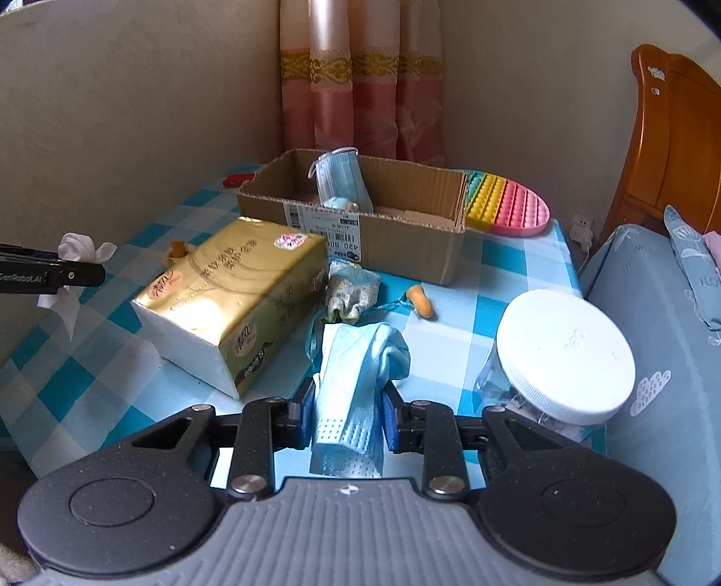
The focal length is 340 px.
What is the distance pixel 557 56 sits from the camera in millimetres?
661

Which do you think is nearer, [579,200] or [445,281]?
[445,281]

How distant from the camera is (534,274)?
1.107 feet

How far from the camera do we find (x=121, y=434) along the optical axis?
192 millimetres

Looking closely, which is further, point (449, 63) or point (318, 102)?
point (449, 63)

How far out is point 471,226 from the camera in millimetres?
404

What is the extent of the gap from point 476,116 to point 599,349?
1034mm

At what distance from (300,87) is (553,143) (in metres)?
0.83

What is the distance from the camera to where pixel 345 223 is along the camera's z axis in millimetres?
300

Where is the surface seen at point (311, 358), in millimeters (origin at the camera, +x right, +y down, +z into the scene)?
(-29, 35, 244)

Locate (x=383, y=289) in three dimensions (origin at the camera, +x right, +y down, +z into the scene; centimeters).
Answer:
(3.0, -2.0, 31.1)

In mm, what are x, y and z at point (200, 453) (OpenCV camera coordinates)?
(-37, 35, 72)

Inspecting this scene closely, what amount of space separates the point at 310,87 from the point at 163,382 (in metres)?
0.55

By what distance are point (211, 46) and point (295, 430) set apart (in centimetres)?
58.3

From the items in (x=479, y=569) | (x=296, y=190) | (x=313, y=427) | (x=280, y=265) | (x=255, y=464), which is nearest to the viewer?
(x=479, y=569)

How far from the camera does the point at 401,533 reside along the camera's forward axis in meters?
0.04

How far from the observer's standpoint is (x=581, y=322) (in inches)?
7.14

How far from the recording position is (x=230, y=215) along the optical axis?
42.4cm

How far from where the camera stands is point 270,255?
244 millimetres

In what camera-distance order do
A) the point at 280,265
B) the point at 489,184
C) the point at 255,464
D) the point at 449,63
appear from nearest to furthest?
the point at 255,464 → the point at 280,265 → the point at 489,184 → the point at 449,63

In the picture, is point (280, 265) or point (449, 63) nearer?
point (280, 265)

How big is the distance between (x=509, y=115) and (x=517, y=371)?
3.467ft

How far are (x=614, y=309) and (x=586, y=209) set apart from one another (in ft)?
1.50
